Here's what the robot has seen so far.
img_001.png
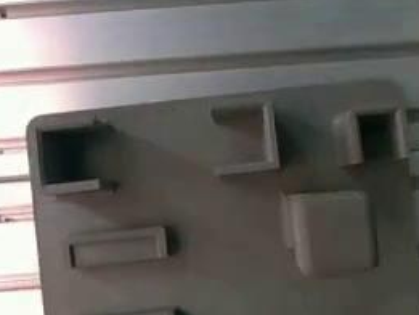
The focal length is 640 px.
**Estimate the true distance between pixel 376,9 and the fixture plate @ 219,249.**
0.170 m.

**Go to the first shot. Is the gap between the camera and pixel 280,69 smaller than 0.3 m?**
No.

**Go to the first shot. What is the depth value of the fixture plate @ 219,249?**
0.364 m.

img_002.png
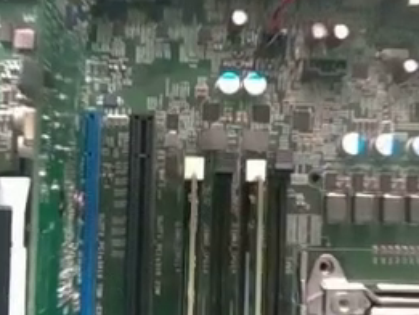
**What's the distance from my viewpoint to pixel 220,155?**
0.223 m.

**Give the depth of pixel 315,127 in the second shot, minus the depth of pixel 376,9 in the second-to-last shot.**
-0.140 m.

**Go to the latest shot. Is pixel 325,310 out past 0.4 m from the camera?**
No.

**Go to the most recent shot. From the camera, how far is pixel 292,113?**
0.234 m.

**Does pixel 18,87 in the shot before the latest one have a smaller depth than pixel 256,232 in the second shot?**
No.

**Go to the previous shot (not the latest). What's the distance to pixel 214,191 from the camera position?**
0.365 m.

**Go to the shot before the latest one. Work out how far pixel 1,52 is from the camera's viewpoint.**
0.382 m.

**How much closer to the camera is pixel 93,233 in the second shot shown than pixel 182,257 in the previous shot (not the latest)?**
0.138 m.

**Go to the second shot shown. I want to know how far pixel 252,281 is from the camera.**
0.227 m.

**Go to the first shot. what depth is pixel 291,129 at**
0.366 m.

